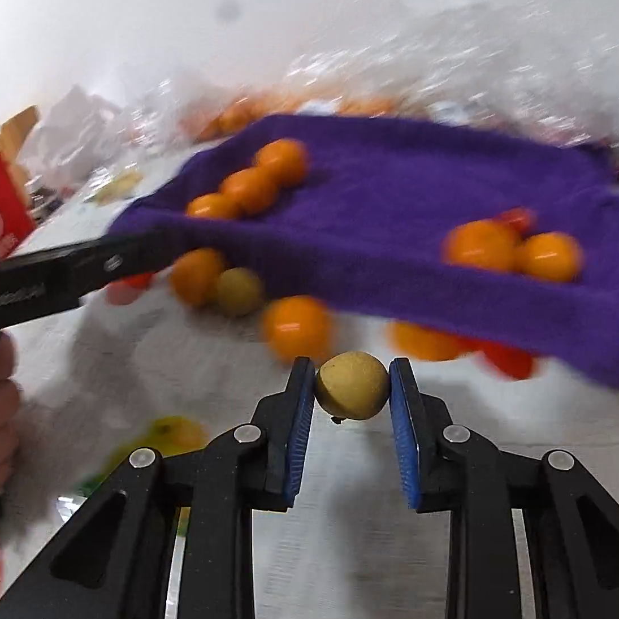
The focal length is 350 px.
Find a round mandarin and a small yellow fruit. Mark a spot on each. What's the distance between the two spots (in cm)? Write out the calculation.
Round mandarin: at (252, 189), depth ≈ 24.4 cm
Small yellow fruit: at (352, 382), depth ≈ 10.5 cm
Difference across the image ≈ 12.2 cm
Depth difference = 24.4 − 10.5 = 13.9 cm
Total distance = √(difference across the image² + depth difference²) = √(12.2² + 13.9²) = 18.5 cm
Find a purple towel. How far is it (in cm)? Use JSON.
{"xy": [368, 191], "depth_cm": 27.2}
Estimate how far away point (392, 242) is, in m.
0.223
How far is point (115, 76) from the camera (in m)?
0.501
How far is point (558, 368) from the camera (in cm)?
15.0
